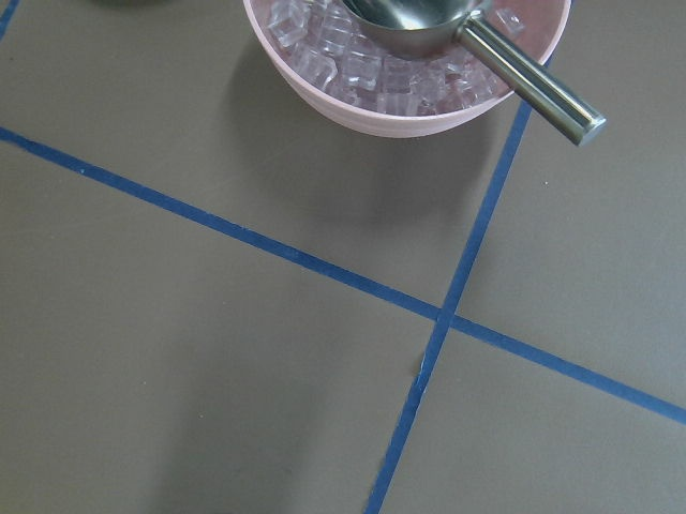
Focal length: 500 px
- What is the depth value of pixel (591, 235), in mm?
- 370 millimeters.
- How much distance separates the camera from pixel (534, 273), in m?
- 0.365 meters.
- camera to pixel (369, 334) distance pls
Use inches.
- 13.9 inches.
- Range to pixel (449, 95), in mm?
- 326 millimeters.
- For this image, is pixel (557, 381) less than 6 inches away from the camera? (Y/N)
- N.
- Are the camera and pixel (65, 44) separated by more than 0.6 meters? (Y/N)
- N.
